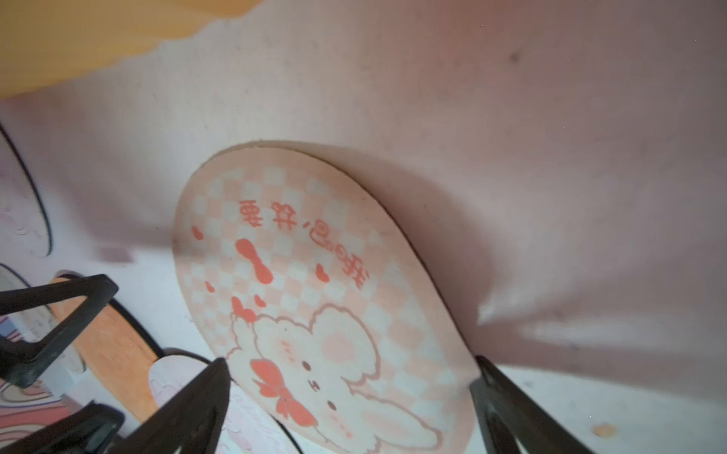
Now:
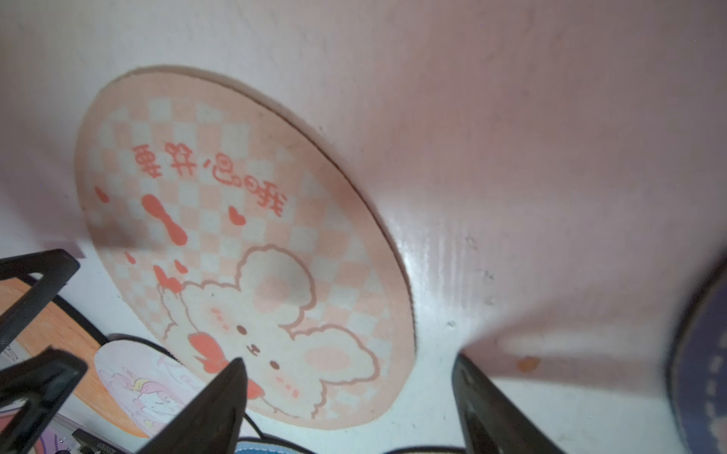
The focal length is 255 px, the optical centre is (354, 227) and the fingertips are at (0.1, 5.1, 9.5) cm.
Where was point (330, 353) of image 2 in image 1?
[387, 421]
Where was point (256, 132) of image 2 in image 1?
[356, 212]
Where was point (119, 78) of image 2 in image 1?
[241, 146]
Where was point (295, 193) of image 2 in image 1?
[378, 275]
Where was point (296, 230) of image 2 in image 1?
[372, 306]
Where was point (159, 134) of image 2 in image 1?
[269, 194]
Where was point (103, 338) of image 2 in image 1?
[162, 351]
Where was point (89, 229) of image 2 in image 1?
[175, 258]
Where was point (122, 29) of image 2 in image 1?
[252, 110]
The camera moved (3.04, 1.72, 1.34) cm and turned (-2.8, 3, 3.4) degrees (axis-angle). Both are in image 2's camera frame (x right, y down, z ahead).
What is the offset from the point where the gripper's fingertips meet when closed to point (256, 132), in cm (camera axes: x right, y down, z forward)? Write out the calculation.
Match in image 1: (356, 212)
Lens distortion: small
With the camera's turn undone = (356, 212) rotated by (2.8, -3, -3.4) degrees = (341, 200)
Shift in x = 341 - 256 = 85 px
Pixels from centre = 341 - 354 = -13 px
Depth = (focal length × move right - pixels from centre × move ahead) / shift = (255 × 3.04 - (-13) × 1.34) / 85 = (775.2 - (-17.42)) / 85 = 792.62 / 85 = 9.3 cm
Right of the camera ≈ -3.6 cm
Down from the camera ≈ -3.2 cm
From the fingertips = (right, down, depth) - fingertips = (-3.6, -3.2, 9.3) - (0.1, 5.1, 9.5) = (-3.7, -8.3, -0.2) cm
Would closing now pinch that exact spot? no
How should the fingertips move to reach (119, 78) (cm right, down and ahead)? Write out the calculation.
Match in image 1: (241, 146)
Lens distortion: small
With the camera's turn undone = (241, 146) rotated by (2.8, -3, -3.4) degrees = (217, 137)
Shift in x = 217 - 119 = 98 px
Pixels from centre = 217 - 354 = -137 px
Depth = (focal length × move right - pixels from centre × move ahead) / shift = (255 × 3.04 - (-137) × 1.34) / 98 = (775.2 - (-183.58)) / 98 = 958.78 / 98 = 9.8 cm
Right of the camera ≈ -9.0 cm
Down from the camera ≈ -5.4 cm
From the fingertips = (right, down, depth) - fingertips = (-9.0, -5.4, 9.8) - (0.1, 5.1, 9.5) = (-9.1, -10.5, 0.3) cm
Would closing now pinch that exact spot? no
